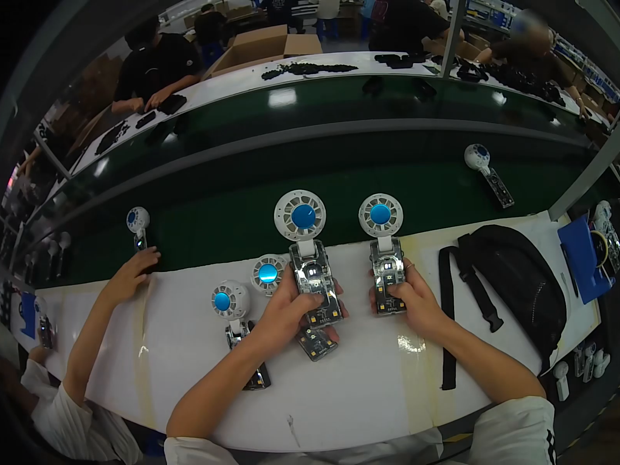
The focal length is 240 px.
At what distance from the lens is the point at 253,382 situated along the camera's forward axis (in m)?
0.29

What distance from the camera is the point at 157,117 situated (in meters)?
0.81

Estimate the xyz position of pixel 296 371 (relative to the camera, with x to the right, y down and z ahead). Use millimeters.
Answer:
(-26, 205, 310)

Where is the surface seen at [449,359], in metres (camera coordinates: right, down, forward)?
(0.209, 0.196, 0.282)

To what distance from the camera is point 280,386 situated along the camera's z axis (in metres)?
0.30

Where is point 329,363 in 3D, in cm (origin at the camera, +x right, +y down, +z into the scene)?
(2.4, 19.0, 30.9)

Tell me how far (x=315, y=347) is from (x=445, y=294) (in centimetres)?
22.3

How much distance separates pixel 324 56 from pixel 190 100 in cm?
62.5

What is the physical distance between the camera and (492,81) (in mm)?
726

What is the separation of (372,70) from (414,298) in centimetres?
87.1

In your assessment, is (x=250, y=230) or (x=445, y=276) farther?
(x=250, y=230)

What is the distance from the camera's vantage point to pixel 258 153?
667mm

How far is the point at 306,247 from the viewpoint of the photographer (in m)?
0.29

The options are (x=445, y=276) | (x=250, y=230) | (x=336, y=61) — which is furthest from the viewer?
(x=336, y=61)

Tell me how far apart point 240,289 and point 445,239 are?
13.69 inches

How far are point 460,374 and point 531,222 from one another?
0.38 meters

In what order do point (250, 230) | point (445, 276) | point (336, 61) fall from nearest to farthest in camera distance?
point (445, 276) → point (250, 230) → point (336, 61)

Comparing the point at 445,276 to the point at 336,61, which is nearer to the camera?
the point at 445,276

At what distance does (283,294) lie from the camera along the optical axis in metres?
0.27

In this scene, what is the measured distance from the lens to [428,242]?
37.8cm

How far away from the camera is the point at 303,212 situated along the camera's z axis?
271 mm

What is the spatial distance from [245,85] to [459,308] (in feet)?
3.26
